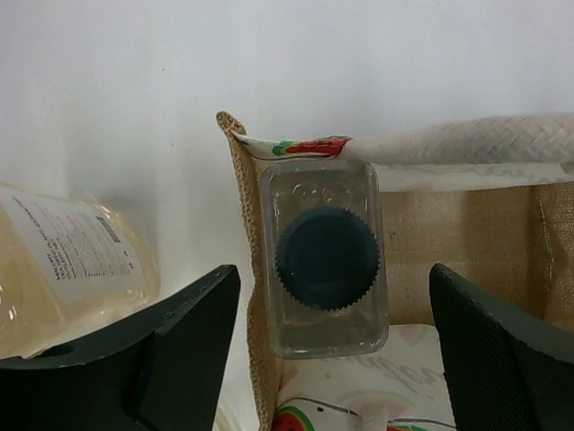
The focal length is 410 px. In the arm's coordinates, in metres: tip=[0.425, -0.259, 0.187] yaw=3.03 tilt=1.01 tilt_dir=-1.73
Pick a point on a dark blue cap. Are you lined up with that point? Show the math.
Dark blue cap: at (328, 255)
Spot straight below the gripper: (330, 274)
Error right in the image ≈ -0.001 m
Error up in the image ≈ 0.007 m
Image right, in the arm's axes = (cos(yaw), sin(yaw)) = (cos(3.03), sin(3.03)) = (-0.994, 0.111)
Image up, in the arm's axes = (-sin(yaw), cos(yaw)) = (-0.111, -0.994)
Move = error right * image right + error up * image up = -0.001 * (-0.994, 0.111) + 0.007 * (-0.111, -0.994) = (0.000, -0.007) m
Goal = tip + move = (0.425, -0.259) + (0.000, -0.007) = (0.425, -0.266) m
Length of the move = sqrt(0.000^2 + (-0.007)^2) = 0.007 m
Lined up (within 0.02 m)? 0.007 < 0.02, so yes
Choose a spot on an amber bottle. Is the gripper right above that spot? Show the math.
Amber bottle: at (59, 274)
Spot straight below the gripper: (330, 274)
Error right in the image ≈ -0.124 m
Error up in the image ≈ 0.000 m
Image right, in the arm's axes = (cos(yaw), sin(yaw)) = (cos(3.03), sin(3.03)) = (-0.994, 0.111)
Image up, in the arm's axes = (-sin(yaw), cos(yaw)) = (-0.111, -0.994)
Move = error right * image right + error up * image up = -0.124 * (-0.994, 0.111) + 0.000 * (-0.111, -0.994) = (0.123, -0.014) m
Goal = tip + move = (0.425, -0.259) + (0.123, -0.014) = (0.548, -0.273) m
Length of the move = sqrt(0.123^2 + (-0.014)^2) = 0.124 m
Lined up (within 0.02 m)? 0.124 >= 0.02, so no
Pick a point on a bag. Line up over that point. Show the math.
Bag: at (459, 232)
Spot straight below the gripper: (330, 274)
Error right in the image ≈ 0.109 m
Error up in the image ≈ 0.034 m
Image right, in the arm's axes = (cos(yaw), sin(yaw)) = (cos(3.03), sin(3.03)) = (-0.994, 0.111)
Image up, in the arm's axes = (-sin(yaw), cos(yaw)) = (-0.111, -0.994)
Move = error right * image right + error up * image up = 0.109 * (-0.994, 0.111) + 0.034 * (-0.111, -0.994) = (-0.112, -0.022) m
Goal = tip + move = (0.425, -0.259) + (-0.112, -0.022) = (0.313, -0.281) m
Length of the move = sqrt((-0.112)^2 + (-0.022)^2) = 0.114 m
Already lined up (within 0.02 m)? 0.114 >= 0.02, so no
